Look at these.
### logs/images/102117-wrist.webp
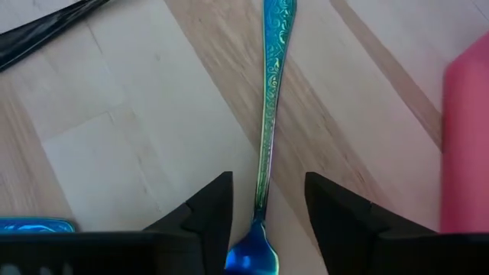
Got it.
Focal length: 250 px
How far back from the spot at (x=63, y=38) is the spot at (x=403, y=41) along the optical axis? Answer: 2.0 centimetres
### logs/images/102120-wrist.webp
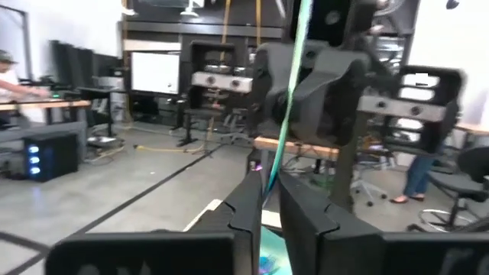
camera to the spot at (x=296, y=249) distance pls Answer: 8.2 centimetres
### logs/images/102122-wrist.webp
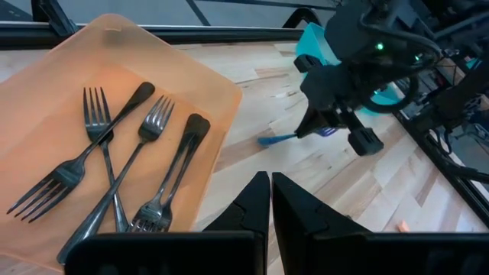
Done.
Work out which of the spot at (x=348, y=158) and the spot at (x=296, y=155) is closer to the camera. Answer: The spot at (x=296, y=155)
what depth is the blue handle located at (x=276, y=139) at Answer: 41.2 centimetres
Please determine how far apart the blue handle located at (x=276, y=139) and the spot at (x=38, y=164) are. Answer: 30.7 centimetres
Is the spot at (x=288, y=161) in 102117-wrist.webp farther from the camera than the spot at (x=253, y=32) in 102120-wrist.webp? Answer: No
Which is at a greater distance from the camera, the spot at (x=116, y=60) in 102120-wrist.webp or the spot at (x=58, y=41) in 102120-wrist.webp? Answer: The spot at (x=116, y=60) in 102120-wrist.webp
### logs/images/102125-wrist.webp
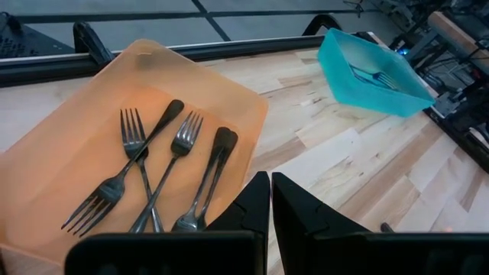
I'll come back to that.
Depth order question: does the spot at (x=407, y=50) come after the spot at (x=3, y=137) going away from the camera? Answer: Yes
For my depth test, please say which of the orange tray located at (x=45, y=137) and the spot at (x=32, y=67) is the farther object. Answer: The spot at (x=32, y=67)
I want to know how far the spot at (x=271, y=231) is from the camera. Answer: 30.4 centimetres
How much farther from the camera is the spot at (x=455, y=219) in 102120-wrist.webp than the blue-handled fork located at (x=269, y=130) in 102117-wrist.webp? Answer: 207.1 centimetres
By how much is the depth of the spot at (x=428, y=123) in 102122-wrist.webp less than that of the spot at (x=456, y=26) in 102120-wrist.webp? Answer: 319.9 centimetres
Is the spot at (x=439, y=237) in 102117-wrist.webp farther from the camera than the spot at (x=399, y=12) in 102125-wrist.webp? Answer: No
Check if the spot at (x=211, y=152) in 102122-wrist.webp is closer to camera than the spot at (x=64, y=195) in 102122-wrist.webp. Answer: No
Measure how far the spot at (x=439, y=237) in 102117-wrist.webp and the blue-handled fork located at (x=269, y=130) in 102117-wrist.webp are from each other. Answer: 8.9 centimetres
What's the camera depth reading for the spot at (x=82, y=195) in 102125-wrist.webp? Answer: 25.0 centimetres
